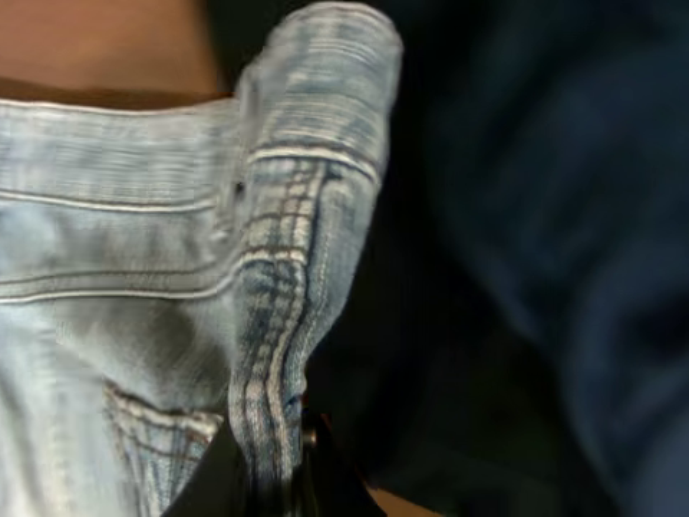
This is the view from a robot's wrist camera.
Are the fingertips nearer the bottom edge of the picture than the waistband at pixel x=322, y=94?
Yes.
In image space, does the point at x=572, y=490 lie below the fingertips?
Yes.
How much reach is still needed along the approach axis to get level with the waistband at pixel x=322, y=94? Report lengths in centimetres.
4.2 centimetres.
